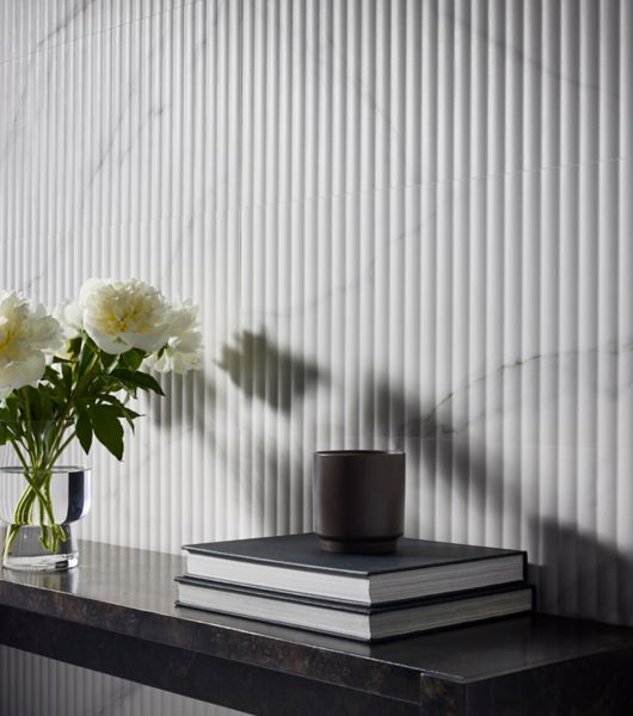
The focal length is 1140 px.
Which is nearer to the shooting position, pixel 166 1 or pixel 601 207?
pixel 601 207

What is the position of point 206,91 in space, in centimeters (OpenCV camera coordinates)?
(-11, -27, 117)

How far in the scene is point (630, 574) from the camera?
82 centimetres

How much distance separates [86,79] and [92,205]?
0.48ft

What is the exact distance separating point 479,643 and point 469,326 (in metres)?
0.27

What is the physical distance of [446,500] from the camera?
939 mm

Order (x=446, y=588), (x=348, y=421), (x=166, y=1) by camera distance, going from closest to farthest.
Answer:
(x=446, y=588) < (x=348, y=421) < (x=166, y=1)

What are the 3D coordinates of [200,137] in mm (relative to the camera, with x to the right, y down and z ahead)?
(-119, -225, 1171)

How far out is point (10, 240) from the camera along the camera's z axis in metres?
1.42

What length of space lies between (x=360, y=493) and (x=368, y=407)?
0.55ft

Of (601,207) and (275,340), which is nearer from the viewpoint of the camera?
(601,207)

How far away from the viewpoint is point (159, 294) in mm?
1056

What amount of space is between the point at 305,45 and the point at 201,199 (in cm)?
19

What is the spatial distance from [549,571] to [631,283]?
225 millimetres

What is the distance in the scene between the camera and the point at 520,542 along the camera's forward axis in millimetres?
884

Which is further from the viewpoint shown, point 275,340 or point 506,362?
point 275,340

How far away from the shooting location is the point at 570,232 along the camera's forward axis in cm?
86

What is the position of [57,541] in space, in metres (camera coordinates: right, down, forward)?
(-0.25, 0.17, 1.09)

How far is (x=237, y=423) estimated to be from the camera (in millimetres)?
1125

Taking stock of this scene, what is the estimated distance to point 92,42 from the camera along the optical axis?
4.29 ft

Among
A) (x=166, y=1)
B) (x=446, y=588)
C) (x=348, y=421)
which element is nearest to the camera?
(x=446, y=588)

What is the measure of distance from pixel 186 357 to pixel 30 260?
0.37m

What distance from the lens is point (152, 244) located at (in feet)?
4.02
